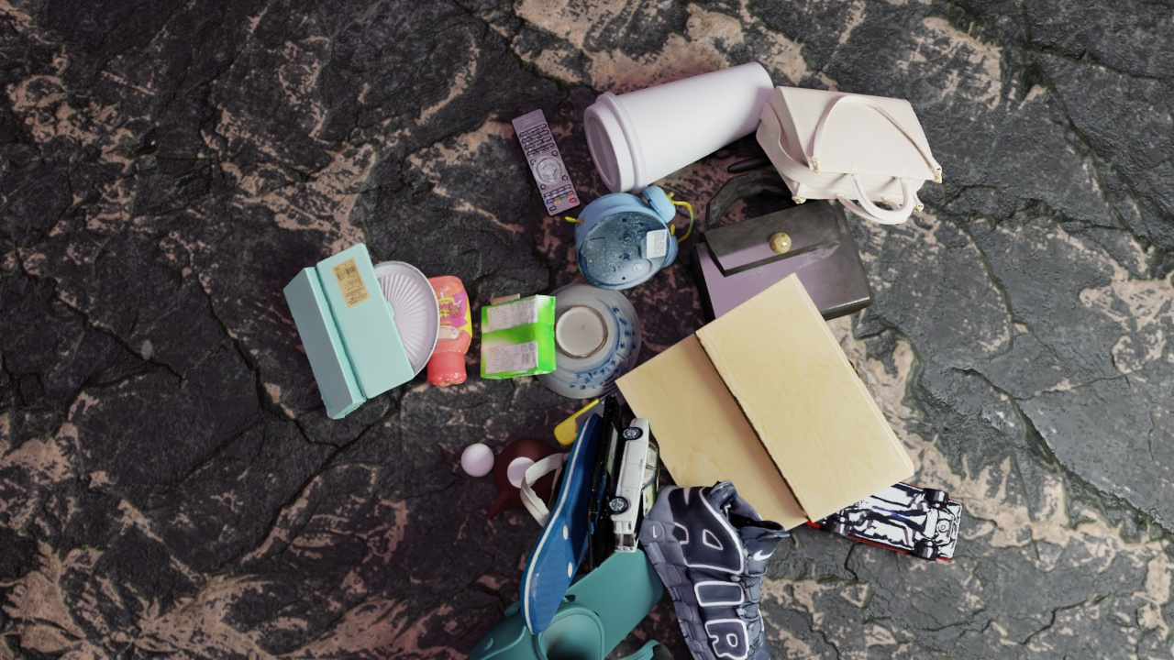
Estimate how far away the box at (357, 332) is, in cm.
103.8
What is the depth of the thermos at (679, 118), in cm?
105.4
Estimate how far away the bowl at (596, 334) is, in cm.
103.7
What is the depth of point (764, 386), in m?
0.921
